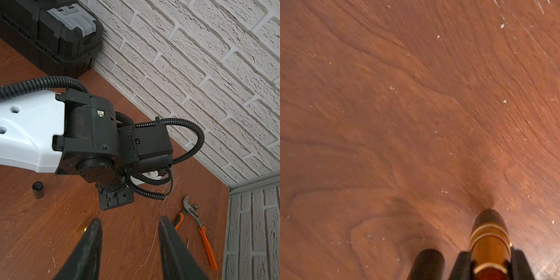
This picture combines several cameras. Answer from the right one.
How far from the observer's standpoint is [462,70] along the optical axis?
0.16 m

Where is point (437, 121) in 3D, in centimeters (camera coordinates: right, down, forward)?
(1.2, -1.2, 16.3)

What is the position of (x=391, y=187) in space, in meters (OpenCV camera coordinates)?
(-0.016, 0.028, 0.171)

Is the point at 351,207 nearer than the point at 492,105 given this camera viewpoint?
No

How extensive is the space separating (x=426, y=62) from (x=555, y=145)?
101mm

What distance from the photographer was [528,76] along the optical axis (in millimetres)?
149

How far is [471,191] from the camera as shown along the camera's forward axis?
161 millimetres

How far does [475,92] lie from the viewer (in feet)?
0.52

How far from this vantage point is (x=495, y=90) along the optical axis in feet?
0.51

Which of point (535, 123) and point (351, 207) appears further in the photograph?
point (351, 207)

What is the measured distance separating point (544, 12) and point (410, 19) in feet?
0.30

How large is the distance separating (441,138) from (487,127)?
3.1cm

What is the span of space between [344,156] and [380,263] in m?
0.07

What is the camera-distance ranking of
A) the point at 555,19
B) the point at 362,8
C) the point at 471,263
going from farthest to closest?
the point at 362,8 > the point at 555,19 > the point at 471,263

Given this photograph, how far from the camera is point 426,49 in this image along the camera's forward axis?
16.3 cm

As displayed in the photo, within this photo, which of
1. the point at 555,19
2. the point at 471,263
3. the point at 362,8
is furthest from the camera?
the point at 362,8

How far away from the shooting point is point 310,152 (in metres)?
0.18

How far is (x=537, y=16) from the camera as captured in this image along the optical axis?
0.15 m

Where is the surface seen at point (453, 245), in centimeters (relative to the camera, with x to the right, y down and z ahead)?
(2.3, 6.4, 16.4)

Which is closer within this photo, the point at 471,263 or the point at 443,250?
the point at 471,263

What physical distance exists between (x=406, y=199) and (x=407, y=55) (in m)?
0.09

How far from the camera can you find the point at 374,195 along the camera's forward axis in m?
0.17

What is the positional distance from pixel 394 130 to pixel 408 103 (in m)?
0.02
